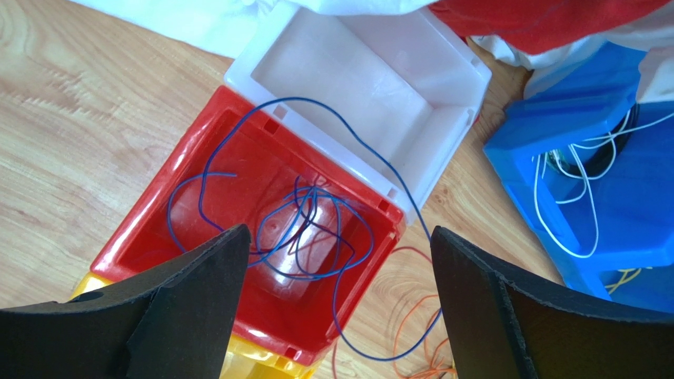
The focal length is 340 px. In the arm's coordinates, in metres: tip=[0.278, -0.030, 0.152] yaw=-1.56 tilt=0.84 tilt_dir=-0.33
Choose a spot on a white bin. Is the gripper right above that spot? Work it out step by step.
White bin: at (389, 67)
Going straight down, the gripper lands at: (281, 200)
Offset right in the image ≈ 0.094 m
Offset up in the image ≈ 0.114 m
Image right, in the arm's axes = (cos(yaw), sin(yaw)) = (cos(-1.56), sin(-1.56)) = (0.011, -1.000)
Image up, in the arm's axes = (-sin(yaw), cos(yaw)) = (1.000, 0.011)
Move = offset right · image right + offset up · image up = 0.094 · (0.011, -1.000) + 0.114 · (1.000, 0.011) = (0.115, -0.093) m
New position = tip + move = (0.278, -0.030) + (0.115, -0.093) = (0.393, -0.123) m
Distance to move = √(0.115² + (-0.093)²) = 0.148 m
Lined up (within 0.02 m)? 0.148 ≥ 0.02, so no
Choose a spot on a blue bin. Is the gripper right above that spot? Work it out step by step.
Blue bin: at (574, 112)
Going straight down, the gripper lands at: (281, 200)
Offset right in the image ≈ 0.214 m
Offset up in the image ≈ 0.074 m
Image right, in the arm's axes = (cos(yaw), sin(yaw)) = (cos(-1.56), sin(-1.56)) = (0.011, -1.000)
Image up, in the arm's axes = (-sin(yaw), cos(yaw)) = (1.000, 0.011)
Move = offset right · image right + offset up · image up = 0.214 · (0.011, -1.000) + 0.074 · (1.000, 0.011) = (0.076, -0.213) m
New position = tip + move = (0.278, -0.030) + (0.076, -0.213) = (0.354, -0.243) m
Distance to move = √(0.076² + (-0.213)²) = 0.226 m
Lined up (within 0.02 m)? 0.226 ≥ 0.02, so no
